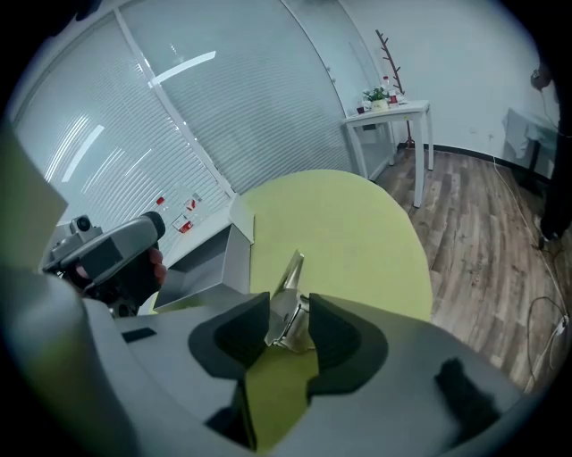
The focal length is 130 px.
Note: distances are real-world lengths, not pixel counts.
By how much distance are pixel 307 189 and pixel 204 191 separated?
562mm

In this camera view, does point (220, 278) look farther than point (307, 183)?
No

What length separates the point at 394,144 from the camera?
1.59 metres

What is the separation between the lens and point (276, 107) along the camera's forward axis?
65.3cm

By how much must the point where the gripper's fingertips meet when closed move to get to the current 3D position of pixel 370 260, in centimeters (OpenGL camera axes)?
(11.9, 0.9, -5.7)

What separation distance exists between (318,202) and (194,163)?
2.132 ft

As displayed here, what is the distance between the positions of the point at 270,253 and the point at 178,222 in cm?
45.8

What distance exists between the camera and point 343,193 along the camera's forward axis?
0.30 meters

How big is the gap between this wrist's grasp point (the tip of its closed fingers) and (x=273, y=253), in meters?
0.15

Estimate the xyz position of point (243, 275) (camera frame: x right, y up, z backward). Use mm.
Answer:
(-78, -84, -222)

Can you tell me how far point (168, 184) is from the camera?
52.5 cm

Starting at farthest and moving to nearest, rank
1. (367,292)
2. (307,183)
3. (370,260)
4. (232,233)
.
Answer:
(307,183) → (232,233) → (370,260) → (367,292)

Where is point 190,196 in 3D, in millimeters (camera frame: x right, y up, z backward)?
(-392, 125, -468)

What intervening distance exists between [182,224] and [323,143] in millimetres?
1042

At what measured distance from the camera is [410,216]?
96.8 centimetres

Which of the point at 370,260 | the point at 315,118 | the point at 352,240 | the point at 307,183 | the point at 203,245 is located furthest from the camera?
the point at 315,118

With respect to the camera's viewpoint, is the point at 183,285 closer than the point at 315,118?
Yes

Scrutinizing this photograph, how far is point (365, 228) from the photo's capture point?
0.20 meters

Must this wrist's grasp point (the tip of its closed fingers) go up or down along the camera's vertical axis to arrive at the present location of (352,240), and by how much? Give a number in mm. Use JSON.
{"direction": "up", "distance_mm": 33}

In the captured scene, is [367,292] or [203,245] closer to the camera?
[367,292]

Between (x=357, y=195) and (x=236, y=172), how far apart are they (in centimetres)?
64.8

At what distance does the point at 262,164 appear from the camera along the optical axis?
29.42 inches

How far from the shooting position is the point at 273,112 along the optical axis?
65.4 cm

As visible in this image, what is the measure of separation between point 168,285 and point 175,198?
0.35 m

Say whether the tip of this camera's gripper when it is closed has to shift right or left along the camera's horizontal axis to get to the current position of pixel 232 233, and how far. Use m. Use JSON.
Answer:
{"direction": "left", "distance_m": 0.101}

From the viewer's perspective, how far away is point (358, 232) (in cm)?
20.5

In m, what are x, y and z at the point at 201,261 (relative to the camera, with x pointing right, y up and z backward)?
(-0.240, -0.096, -0.331)
